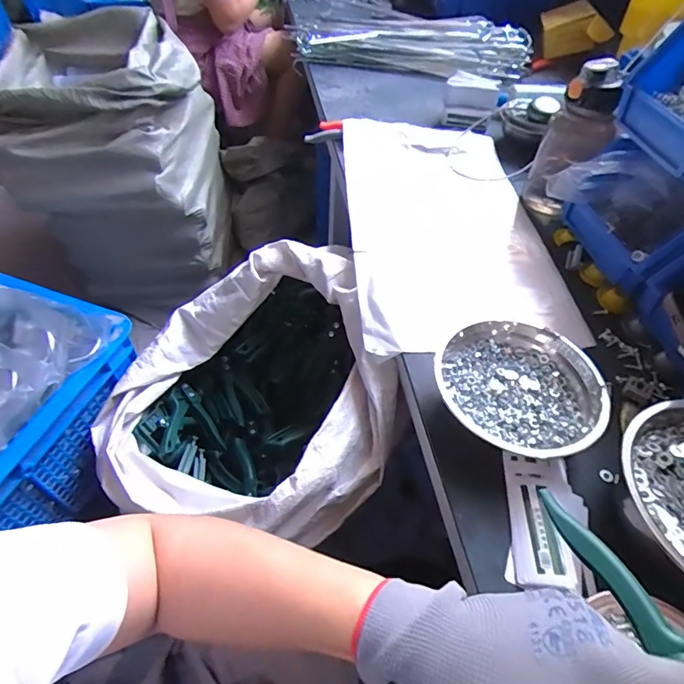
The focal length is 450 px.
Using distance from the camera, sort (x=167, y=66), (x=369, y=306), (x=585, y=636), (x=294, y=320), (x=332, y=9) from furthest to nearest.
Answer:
(x=332, y=9)
(x=167, y=66)
(x=294, y=320)
(x=369, y=306)
(x=585, y=636)

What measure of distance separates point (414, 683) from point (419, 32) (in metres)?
1.371

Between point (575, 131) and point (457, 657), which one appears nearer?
point (457, 657)

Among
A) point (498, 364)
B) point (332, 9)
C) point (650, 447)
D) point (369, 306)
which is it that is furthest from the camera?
point (332, 9)

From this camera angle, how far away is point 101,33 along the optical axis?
3.410 feet

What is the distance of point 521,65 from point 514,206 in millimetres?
622

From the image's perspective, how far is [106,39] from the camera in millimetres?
1059

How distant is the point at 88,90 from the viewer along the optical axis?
0.863 meters

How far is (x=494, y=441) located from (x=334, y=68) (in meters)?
1.060

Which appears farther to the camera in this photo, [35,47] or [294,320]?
[35,47]

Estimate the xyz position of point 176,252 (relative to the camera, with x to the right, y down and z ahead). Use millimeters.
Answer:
(-430, -233, 1160)

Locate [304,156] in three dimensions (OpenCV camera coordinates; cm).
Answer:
(-12.0, -58.5, 141.6)

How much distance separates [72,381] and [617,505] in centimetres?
63.9

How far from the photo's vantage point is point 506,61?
1.129 m

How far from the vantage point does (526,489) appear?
0.441 m

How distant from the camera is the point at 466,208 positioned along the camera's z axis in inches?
29.61

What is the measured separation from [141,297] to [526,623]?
1328mm

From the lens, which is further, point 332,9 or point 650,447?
point 332,9

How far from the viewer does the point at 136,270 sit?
47.80 inches

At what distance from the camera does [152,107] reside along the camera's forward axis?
954 millimetres

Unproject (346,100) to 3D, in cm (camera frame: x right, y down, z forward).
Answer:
(1.0, -54.7, 101.9)

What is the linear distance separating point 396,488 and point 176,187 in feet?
2.791

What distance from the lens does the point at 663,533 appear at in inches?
14.60
